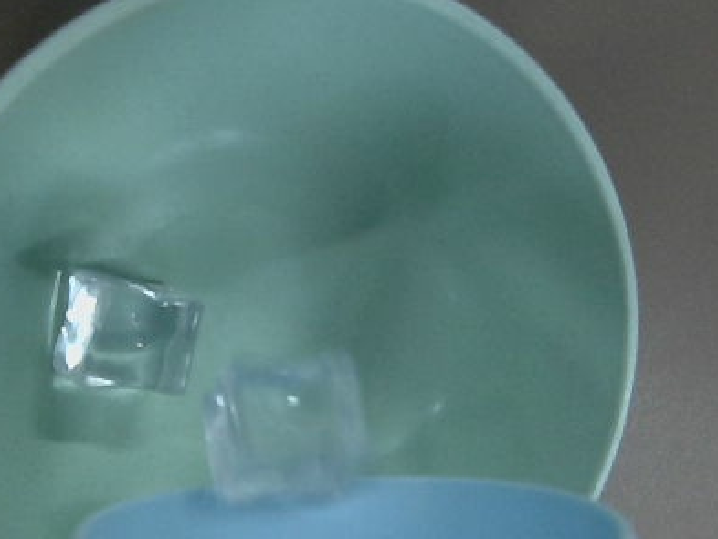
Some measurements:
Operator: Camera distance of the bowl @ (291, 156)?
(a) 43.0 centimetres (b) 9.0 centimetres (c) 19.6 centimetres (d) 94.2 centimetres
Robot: c
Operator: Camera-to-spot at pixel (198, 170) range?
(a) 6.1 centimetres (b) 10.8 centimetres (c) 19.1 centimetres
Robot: c
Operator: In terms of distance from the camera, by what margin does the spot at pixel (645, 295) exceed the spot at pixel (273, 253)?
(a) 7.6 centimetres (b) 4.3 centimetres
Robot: b
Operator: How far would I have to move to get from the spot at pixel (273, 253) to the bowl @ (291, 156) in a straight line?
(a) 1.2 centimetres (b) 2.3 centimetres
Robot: b
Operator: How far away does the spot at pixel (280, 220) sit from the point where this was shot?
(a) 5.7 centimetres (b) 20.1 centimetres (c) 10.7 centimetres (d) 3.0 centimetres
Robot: b
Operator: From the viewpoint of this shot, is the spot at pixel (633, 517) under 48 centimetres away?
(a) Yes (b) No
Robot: a
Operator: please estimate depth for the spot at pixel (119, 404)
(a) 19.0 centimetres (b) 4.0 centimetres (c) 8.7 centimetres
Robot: a
